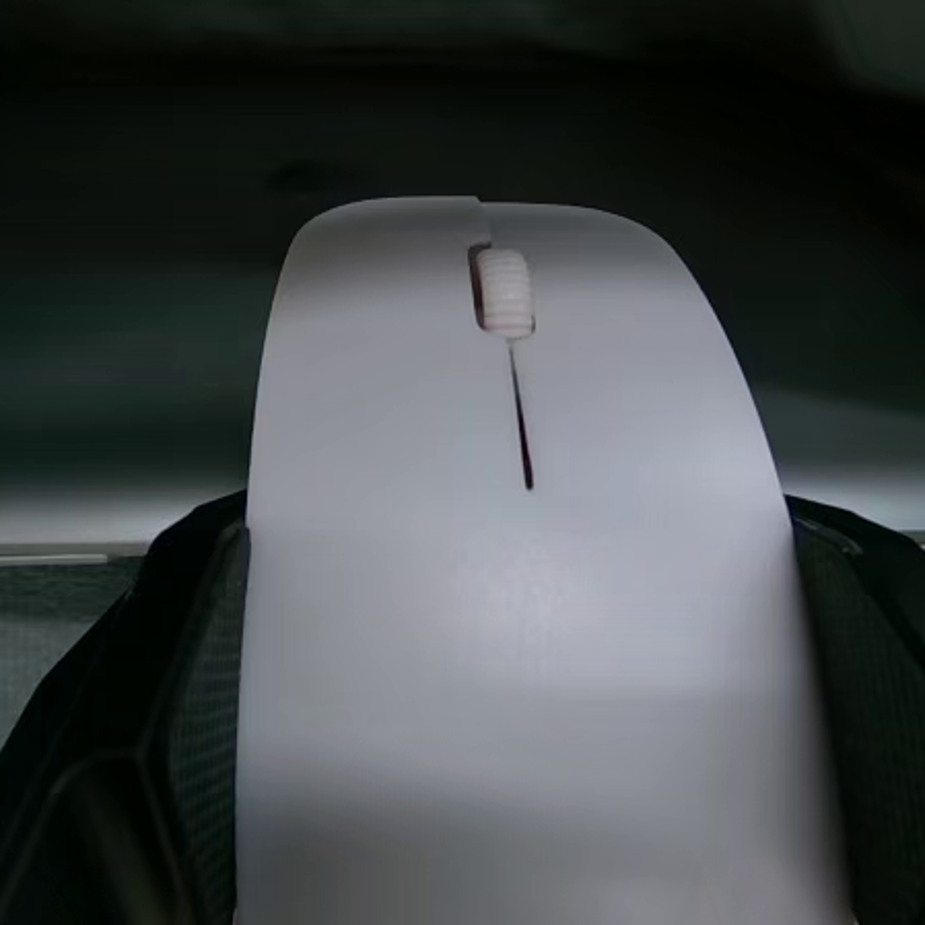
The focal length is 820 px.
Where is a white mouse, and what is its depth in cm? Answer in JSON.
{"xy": [530, 703], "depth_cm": 7.5}
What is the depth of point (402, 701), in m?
0.075
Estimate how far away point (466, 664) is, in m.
0.076
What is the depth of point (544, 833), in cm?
7.1
